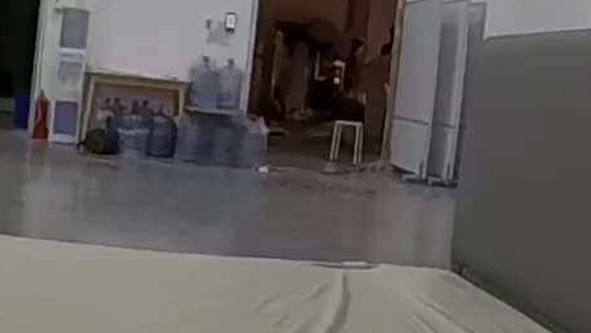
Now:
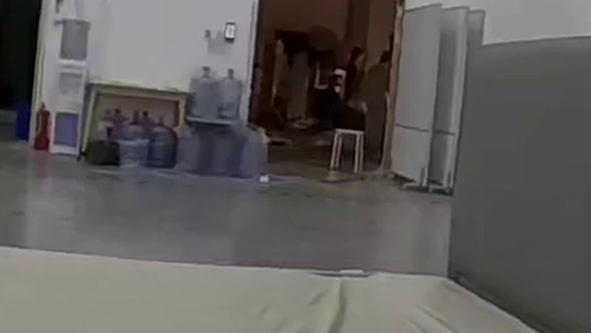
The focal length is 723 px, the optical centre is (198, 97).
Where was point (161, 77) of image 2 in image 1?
[161, 66]
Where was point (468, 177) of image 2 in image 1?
[469, 170]
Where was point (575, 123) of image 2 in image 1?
[581, 117]
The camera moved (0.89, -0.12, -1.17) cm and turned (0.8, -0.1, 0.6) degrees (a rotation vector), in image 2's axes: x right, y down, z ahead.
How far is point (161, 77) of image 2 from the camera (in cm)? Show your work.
Same point in image 1: (161, 66)
Lens distortion: small
Corrected for the turn = (161, 66) rotated by (-0.8, 0.1, -0.6) degrees = (162, 76)
Shift in x = 162 - 161 = 1 px, too small to triangulate
Estimated depth ≈ 725.2 cm
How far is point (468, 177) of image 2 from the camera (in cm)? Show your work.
Same point in image 1: (469, 170)
Lens distortion: too large to triangulate
Estimated depth ≈ 143.1 cm
